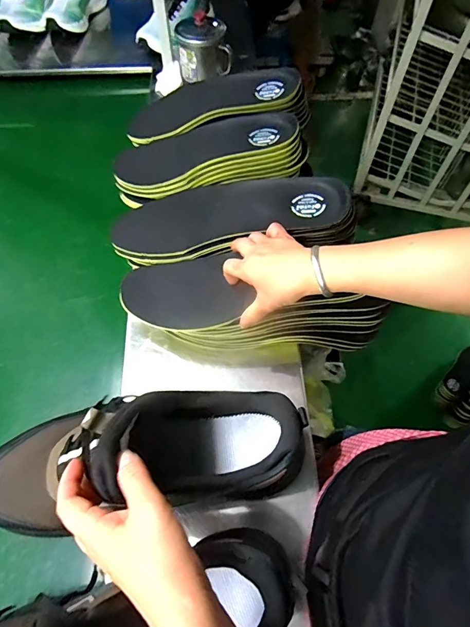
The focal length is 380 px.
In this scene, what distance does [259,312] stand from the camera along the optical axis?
42.1 centimetres

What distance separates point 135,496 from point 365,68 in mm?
2889

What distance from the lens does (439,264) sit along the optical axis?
31.2 cm

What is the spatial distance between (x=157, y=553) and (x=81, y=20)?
1151mm

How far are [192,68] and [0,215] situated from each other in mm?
477

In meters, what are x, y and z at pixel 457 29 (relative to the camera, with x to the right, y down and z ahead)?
(0.620, -0.790, 1.049)

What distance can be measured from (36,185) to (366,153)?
4.020 feet

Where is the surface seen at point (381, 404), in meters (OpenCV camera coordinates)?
(0.465, 0.290, 1.200)

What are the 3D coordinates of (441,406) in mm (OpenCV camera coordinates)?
(640, 287, 1166)

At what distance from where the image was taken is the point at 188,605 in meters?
0.221

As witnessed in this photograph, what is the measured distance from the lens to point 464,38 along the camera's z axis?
1.044 meters

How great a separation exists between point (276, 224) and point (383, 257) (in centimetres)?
14.1

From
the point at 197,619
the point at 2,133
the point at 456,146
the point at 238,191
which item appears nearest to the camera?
the point at 197,619

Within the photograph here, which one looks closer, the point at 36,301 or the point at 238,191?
the point at 238,191

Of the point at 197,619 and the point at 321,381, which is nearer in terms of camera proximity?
the point at 197,619

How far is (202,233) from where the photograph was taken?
1.669ft

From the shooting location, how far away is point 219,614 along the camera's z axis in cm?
23.5

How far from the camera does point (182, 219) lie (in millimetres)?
522

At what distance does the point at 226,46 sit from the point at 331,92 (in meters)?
1.745

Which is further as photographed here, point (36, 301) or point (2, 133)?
point (2, 133)

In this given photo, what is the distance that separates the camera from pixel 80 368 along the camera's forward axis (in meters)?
0.528

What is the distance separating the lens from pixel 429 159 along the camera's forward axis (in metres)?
1.605

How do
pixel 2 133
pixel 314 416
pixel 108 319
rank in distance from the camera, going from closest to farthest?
1. pixel 108 319
2. pixel 2 133
3. pixel 314 416
